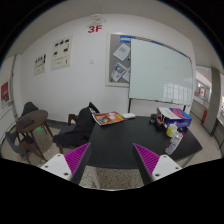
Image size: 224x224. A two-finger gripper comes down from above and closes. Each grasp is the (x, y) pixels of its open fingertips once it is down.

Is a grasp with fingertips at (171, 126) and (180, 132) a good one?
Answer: No

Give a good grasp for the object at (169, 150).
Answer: [[174, 129], [183, 135]]

